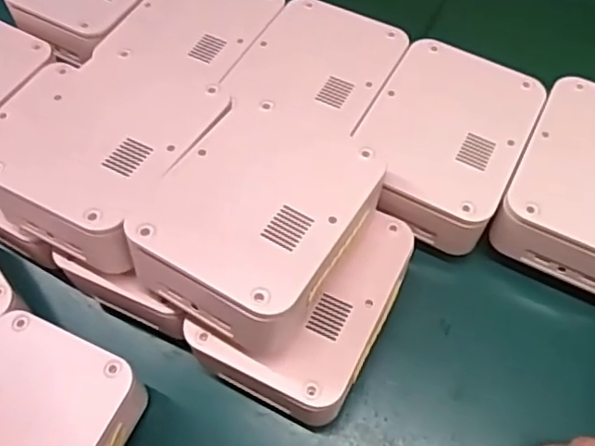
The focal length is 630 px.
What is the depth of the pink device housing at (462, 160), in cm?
41.7
